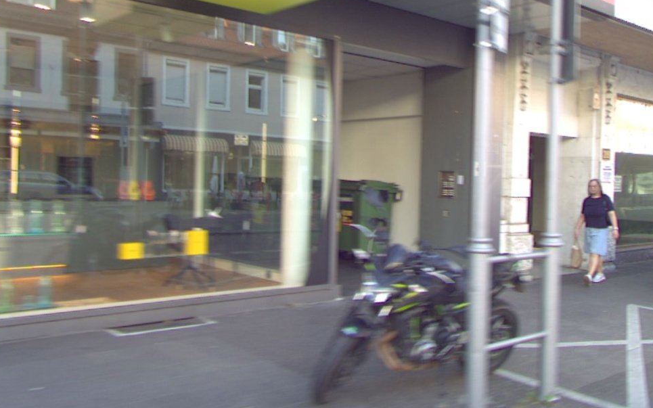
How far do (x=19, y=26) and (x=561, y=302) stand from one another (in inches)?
289

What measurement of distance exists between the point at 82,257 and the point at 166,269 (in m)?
1.12

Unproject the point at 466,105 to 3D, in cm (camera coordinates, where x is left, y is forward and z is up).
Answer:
(-196, 946, 134)

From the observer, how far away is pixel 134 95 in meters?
12.1

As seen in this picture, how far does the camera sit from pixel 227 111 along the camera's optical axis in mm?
14411

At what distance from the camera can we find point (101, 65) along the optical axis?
10.9 m

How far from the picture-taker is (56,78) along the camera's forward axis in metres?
11.3

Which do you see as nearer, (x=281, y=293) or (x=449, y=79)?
(x=281, y=293)

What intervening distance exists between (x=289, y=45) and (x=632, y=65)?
778 cm

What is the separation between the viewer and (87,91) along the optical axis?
11611 millimetres

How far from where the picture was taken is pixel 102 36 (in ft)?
27.9

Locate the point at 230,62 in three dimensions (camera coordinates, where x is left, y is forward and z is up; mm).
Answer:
(1399, 9676, 1971)

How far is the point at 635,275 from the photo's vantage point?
1093 cm

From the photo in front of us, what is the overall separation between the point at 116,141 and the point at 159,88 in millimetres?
1619

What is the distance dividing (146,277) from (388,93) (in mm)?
4922

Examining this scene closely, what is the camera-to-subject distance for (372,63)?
1019cm

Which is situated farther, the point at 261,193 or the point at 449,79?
the point at 261,193

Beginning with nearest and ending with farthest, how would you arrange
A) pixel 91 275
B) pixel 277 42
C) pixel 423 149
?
1. pixel 277 42
2. pixel 91 275
3. pixel 423 149

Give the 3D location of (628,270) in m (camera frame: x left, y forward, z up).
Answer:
(-5.08, 11.41, -1.09)

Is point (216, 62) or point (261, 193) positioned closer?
point (216, 62)

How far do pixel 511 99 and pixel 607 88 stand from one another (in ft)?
9.03

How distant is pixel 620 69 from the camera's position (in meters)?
11.9

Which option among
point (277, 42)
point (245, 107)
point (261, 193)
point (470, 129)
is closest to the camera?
point (277, 42)
